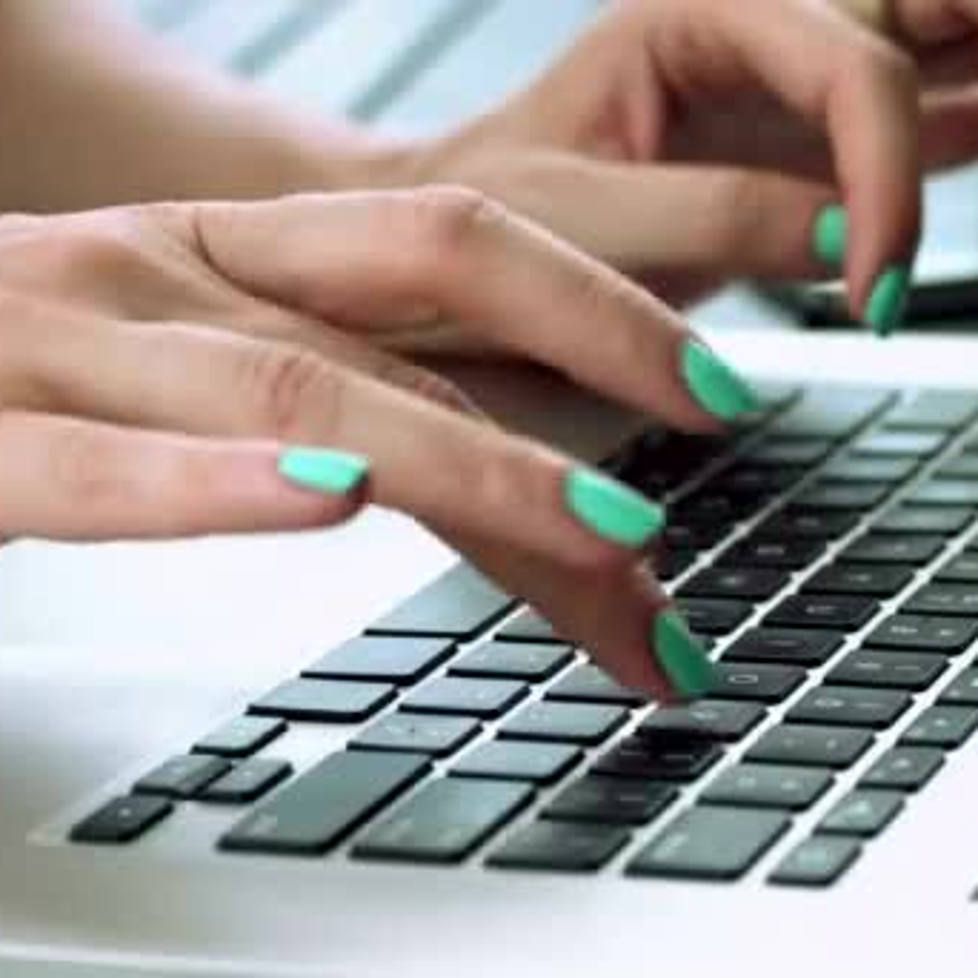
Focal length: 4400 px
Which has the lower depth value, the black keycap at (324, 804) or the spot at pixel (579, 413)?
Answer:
I'd say the black keycap at (324, 804).
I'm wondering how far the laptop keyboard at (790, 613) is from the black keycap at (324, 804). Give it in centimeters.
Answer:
The distance is about 11.8 cm.
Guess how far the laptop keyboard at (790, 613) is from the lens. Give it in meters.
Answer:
The depth is 0.763 m.
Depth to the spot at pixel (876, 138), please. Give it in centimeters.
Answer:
Close to 89.4 cm.
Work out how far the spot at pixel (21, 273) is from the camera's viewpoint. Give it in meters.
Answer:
Somewhere near 0.746 m.
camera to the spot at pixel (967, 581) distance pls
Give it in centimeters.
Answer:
About 77.6 cm from the camera.
